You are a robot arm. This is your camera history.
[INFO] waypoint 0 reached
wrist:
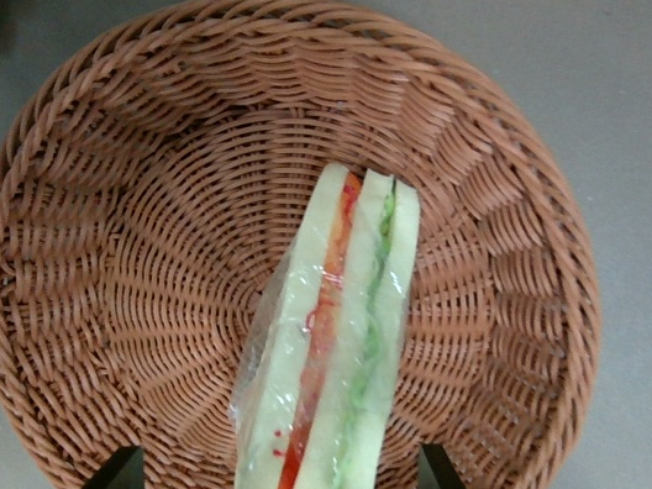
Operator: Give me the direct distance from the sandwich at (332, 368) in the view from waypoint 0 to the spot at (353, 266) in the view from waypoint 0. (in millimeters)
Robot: 43
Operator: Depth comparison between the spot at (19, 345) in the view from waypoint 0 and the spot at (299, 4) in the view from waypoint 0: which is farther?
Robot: spot at (19, 345) in the view from waypoint 0
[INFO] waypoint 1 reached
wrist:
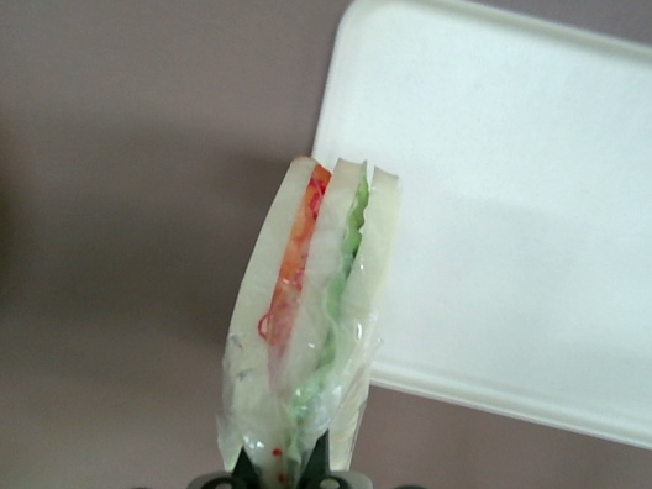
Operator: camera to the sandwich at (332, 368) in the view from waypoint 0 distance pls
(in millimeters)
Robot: 166
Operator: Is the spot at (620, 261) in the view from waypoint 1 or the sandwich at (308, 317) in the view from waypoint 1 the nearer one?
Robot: sandwich at (308, 317) in the view from waypoint 1
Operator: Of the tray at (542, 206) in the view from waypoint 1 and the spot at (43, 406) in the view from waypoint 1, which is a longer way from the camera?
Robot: spot at (43, 406) in the view from waypoint 1
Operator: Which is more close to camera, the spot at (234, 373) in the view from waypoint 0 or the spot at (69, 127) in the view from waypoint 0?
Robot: spot at (69, 127) in the view from waypoint 0
